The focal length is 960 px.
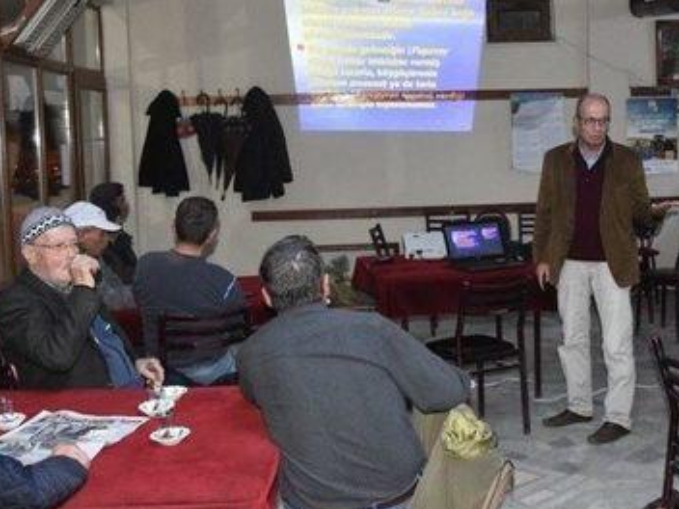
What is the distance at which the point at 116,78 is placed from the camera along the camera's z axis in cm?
857

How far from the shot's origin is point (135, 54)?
28.3 feet

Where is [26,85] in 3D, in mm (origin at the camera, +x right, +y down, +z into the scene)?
(-2023, -1098, 6487)

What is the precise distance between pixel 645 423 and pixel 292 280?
10.1 feet

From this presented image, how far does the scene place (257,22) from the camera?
8552 mm

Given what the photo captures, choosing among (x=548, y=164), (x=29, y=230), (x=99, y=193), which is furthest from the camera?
(x=99, y=193)

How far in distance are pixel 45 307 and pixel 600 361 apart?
4.06 metres

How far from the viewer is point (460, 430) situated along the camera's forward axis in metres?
2.37

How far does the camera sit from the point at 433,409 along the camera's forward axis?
2.44 meters

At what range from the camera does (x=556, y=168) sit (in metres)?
4.70

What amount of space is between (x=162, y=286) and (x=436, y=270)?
200 cm

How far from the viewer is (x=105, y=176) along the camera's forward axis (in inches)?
337

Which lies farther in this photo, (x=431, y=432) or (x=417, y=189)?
(x=417, y=189)

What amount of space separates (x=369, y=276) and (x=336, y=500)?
3.40 meters

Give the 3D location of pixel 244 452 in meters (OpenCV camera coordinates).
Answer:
(-0.24, 0.50, 2.48)

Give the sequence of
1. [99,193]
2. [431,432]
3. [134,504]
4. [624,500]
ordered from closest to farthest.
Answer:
[134,504] < [431,432] < [624,500] < [99,193]

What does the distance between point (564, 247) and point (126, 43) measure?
5.22 metres

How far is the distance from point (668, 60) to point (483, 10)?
5.98 feet

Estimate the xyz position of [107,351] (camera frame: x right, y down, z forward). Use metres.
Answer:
(-0.79, 0.34, 3.41)

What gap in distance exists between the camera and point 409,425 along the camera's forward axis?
2483mm

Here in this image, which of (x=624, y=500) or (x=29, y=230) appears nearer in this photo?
(x=29, y=230)

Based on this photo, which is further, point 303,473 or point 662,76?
point 662,76

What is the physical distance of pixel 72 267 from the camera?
320cm
